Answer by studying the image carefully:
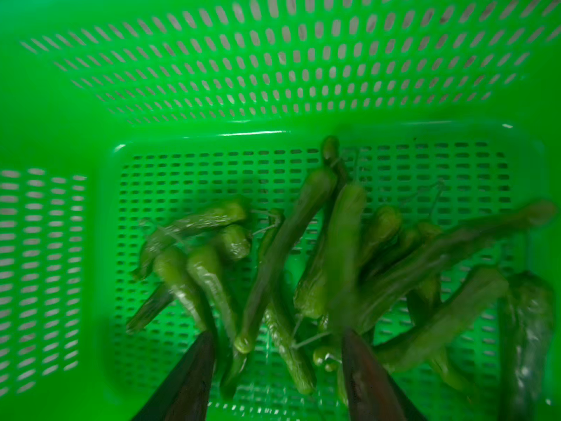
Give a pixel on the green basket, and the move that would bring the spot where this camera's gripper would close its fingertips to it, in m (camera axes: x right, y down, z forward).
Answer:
[274,73], offset (-0.003, -0.117, 0.028)

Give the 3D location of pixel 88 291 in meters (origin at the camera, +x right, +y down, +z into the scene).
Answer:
(-0.147, 0.058, 0.179)

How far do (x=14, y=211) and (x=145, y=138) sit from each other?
0.288 feet

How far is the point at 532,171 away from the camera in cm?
13.8

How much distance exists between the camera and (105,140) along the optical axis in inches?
6.89

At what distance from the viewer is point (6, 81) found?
122 mm

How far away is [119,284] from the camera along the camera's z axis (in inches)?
7.21

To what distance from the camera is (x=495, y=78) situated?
12.0cm

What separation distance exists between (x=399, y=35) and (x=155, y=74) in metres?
0.122

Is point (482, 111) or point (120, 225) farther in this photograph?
point (120, 225)

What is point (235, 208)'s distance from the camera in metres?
0.153

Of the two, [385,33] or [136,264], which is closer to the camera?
[385,33]

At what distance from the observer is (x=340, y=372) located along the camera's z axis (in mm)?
133

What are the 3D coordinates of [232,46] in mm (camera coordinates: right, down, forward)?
(-23, -72, 110)

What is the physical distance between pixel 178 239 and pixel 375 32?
147 millimetres

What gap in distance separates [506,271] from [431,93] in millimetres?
106

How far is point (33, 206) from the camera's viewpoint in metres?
0.151

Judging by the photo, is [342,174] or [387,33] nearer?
[387,33]
